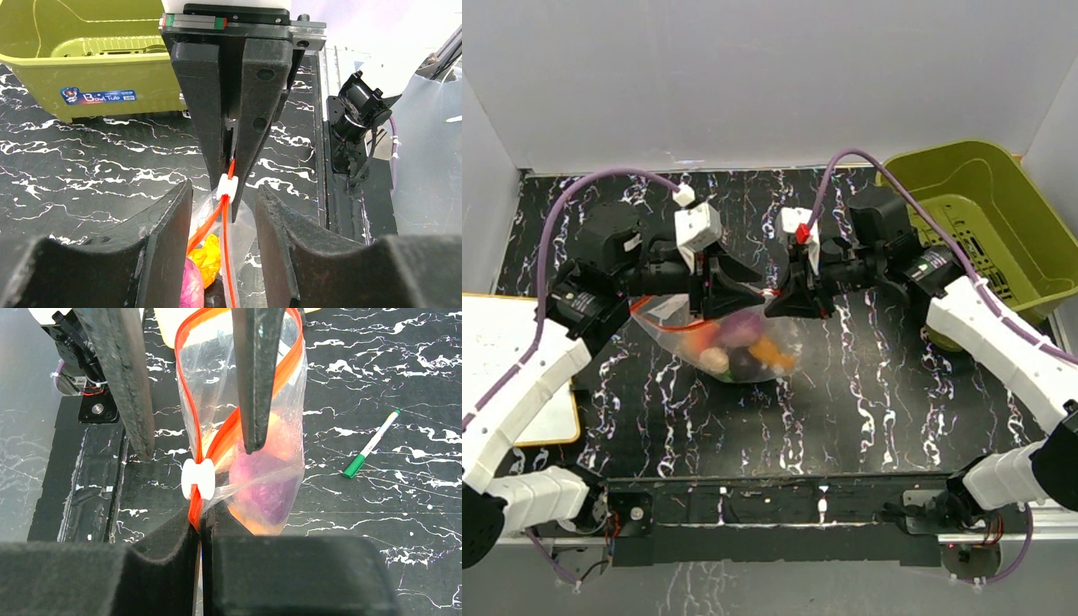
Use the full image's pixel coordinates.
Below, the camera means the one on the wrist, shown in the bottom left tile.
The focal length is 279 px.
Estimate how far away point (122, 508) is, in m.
0.415
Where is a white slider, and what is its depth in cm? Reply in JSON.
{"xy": [197, 480], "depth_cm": 10.7}
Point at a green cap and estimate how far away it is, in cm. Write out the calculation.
Location: (354, 466)
Endpoints: (345, 477), (363, 456)
Apparent size = sqrt((363 - 345)**2 + (477 - 456)**2) = 28 px
Physical size ~ 4.1 cm
Depth = focal length * physical size / apparent size = 279 * 4.1 / 28 = 40.9 cm
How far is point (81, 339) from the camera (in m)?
0.380
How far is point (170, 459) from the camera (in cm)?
43.6
